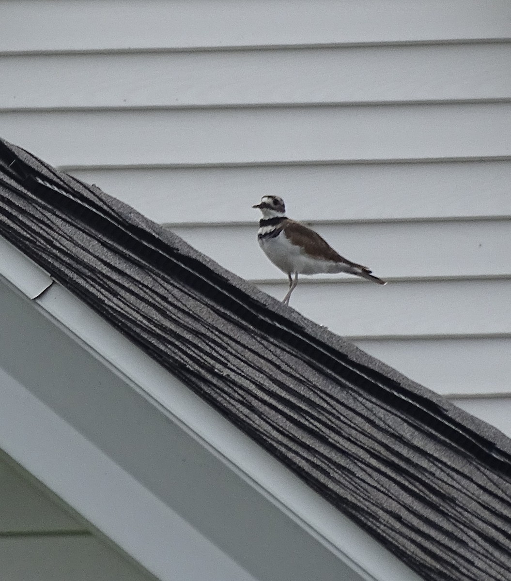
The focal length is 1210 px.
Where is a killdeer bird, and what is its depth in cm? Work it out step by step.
Position in the image: (300, 247)
Edges: (252, 206), (385, 284)
Size in pixels = √((385 - 252)² + (284 - 206)²) = 154 px
Actual size ≈ 23.0 cm
Distance from the camera = focal length × actual size / size in pixels = 1210 × 23.0 / 154 = 180.7 cm
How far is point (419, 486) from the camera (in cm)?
114.4
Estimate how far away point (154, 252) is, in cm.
122.5
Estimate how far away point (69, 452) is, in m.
1.060
